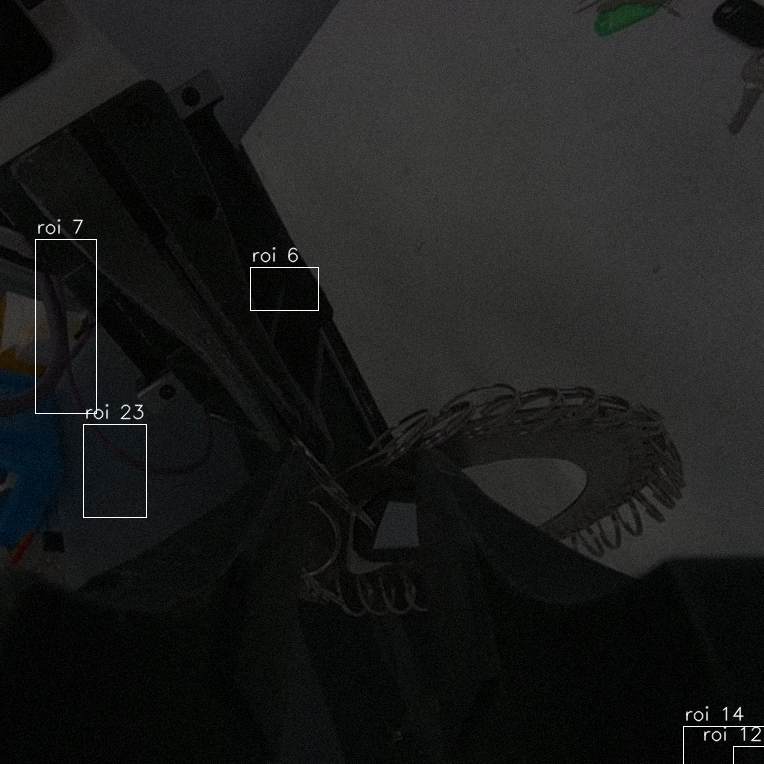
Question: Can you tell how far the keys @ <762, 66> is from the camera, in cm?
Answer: 37.2 cm.

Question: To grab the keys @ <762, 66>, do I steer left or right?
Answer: Right.

